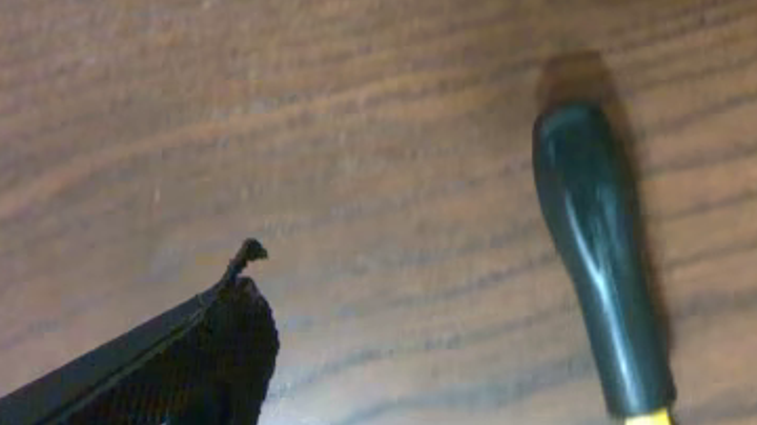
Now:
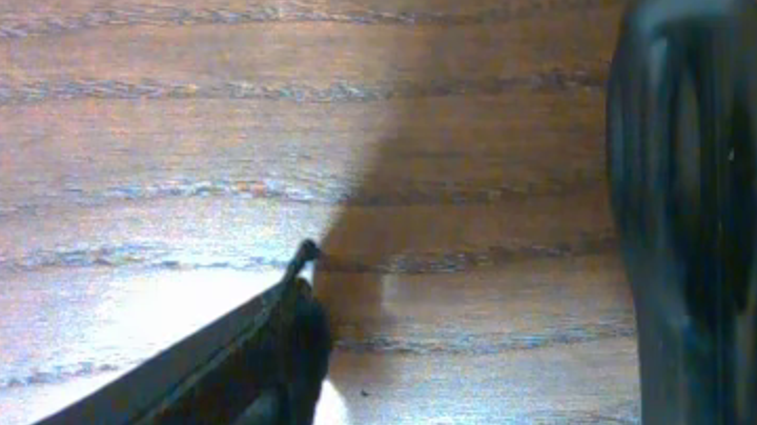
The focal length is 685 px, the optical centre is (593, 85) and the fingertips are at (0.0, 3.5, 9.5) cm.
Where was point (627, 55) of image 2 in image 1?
[538, 151]
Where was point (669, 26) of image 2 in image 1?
[557, 130]
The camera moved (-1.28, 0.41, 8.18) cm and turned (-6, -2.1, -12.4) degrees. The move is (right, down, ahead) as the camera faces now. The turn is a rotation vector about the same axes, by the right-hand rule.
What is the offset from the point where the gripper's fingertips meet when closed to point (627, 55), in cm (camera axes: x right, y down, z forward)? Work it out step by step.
Same point in image 1: (538, 151)
Lens distortion: small
Without the rotation = (538, 151) rotated by (6, 2.1, 12.4) degrees = (558, 69)
Disparity in x = 558 − 627 = -69 px
Pixels from centre = 558 − 593 = -35 px
Depth = (focal length × move right − pixels from centre × move ahead) / disparity = (685 × (-1.28) − (-35) × 8.18) / (-69) = (-876.8 − (-286.3)) / (-69) = -590.5 / (-69) = 8.6 cm
Right of the camera = (x − centre x) × depth / focal length = (627 − 593) × 8.6 / 685 = 0.4 cm
Down from the camera = (y − centre y) × depth / focal length = (55 − 85) × 8.6 / 685 = -0.4 cm
Offset = (right, down, depth) − fingertips = (0.4, -0.4, 8.6) − (0.0, 3.5, 9.5) = (0.4, -3.9, -0.9) cm
Between the fingers? no
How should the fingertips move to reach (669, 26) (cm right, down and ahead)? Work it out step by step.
Same point in image 1: (557, 130)
Lens distortion: small
Without the rotation = (557, 130) rotated by (6, 2.1, 12.4) degrees = (581, 53)
Disparity in x = 581 − 669 = -88 px
Pixels from centre = 581 − 593 = -12 px
Depth = (focal length × move right − pixels from centre × move ahead) / disparity = (685 × (-1.28) − (-12) × 8.18) / (-88) = (-876.8 − (-98.16)) / (-88) = -778.64 / (-88) = 8.8 cm
Right of the camera = (x − centre x) × depth / focal length = (669 − 593) × 8.8 / 685 = 1.0 cm
Down from the camera = (y − centre y) × depth / focal length = (26 − 85) × 8.8 / 685 = -0.8 cm
Offset = (right, down, depth) − fingertips = (1.0, -0.8, 8.8) − (0.0, 3.5, 9.5) = (1.0, -4.3, -0.7) cm
Between the fingers? no
